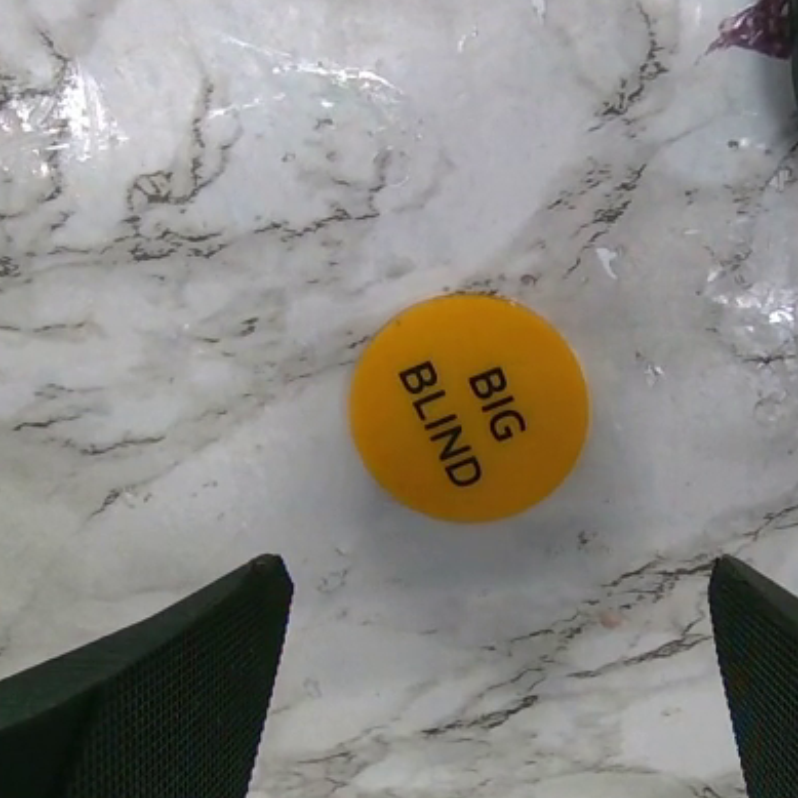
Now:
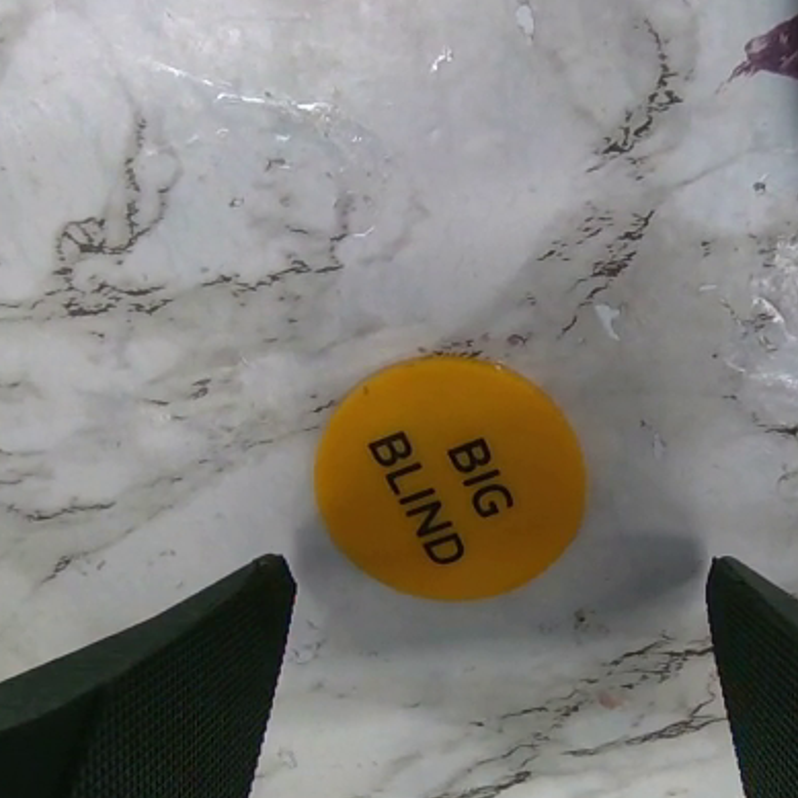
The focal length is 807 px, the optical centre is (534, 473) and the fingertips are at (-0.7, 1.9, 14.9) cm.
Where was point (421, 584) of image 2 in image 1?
[442, 507]
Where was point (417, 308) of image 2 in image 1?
[443, 251]
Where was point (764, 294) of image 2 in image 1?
[738, 238]
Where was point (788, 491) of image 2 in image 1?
[764, 416]
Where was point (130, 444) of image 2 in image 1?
[181, 379]
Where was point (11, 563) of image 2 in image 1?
[63, 497]
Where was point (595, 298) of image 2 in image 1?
[596, 242]
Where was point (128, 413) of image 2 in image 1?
[181, 350]
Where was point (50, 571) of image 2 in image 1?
[99, 504]
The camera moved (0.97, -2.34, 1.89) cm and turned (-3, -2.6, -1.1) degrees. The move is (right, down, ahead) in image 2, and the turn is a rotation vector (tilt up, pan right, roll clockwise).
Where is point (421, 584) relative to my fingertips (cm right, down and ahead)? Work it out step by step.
In image 1: (442, 507)
Lens distortion: small
Corrected for the turn = (442, 507) rotated by (3, 2.6, 1.1) degrees = (479, 463)
Disparity in y = 463 - 584 = -121 px
Pixels from centre = 463 - 473 = -10 px
Depth = (focal length * move down - pixels from centre * move ahead) / disparity = (807 * (-2.34) - (-10) * 1.89) / (-121) = (-1888.38 - (-18.9)) / (-121) = -1869.48 / (-121) = 15.5 cm
Right of the camera = (x - centre x) * depth / focal length = (421 - 534) * 15.5 / 807 = -2.2 cm
Down from the camera = (y - centre y) * depth / focal length = (584 - 473) * 15.5 / 807 = 2.1 cm
Offset = (right, down, depth) - fingertips = (-2.2, 2.1, 15.5) - (-0.7, 1.9, 14.9) = (-1.5, 0.2, 0.6) cm
Between the fingers? yes
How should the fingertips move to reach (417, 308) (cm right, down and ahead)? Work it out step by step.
In image 1: (443, 251)
Lens distortion: small
Corrected for the turn = (443, 251) rotated by (3, 2.6, 1.1) degrees = (484, 204)
Disparity in y = 204 - 308 = -104 px
Pixels from centre = 204 - 473 = -269 px
Depth = (focal length * move down - pixels from centre * move ahead) / disparity = (807 * (-2.34) - (-269) * 1.89) / (-104) = (-1888.38 - (-508.41)) / (-104) = -1379.97 / (-104) = 13.3 cm
Right of the camera = (x - centre x) * depth / focal length = (417 - 534) * 13.3 / 807 = -1.9 cm
Down from the camera = (y - centre y) * depth / focal length = (308 - 473) * 13.3 / 807 = -2.7 cm
Offset = (right, down, depth) - fingertips = (-1.9, -2.7, 13.3) - (-0.7, 1.9, 14.9) = (-1.2, -4.6, -1.6) cm
Between the fingers? no
